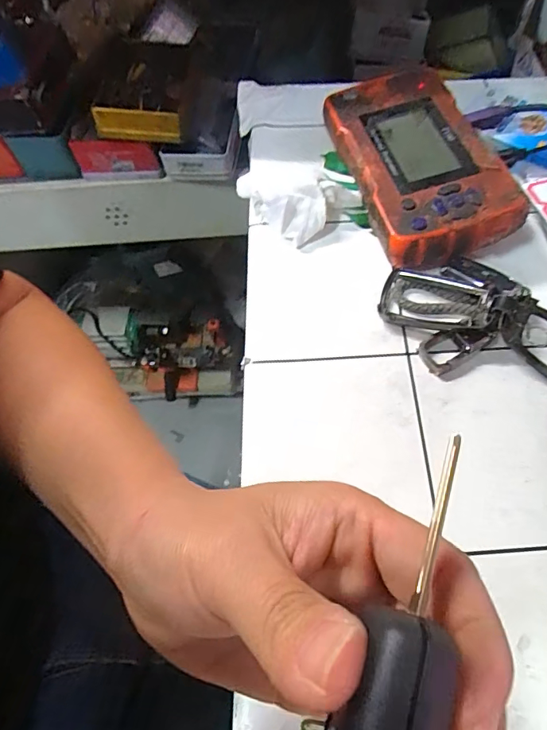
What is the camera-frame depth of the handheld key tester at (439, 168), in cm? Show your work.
Edge pixels: (384, 74), (469, 255)
Real size parallel to the image plane ≈ 14.7 cm
Size in pixels = sqrt((469 - 384)^2 + (255 - 74)^2) = 200 px
Focal length ≈ 470 px
Depth = focal length * real size / size in pixels = 470 * 14.7 / 200 = 34.5 cm
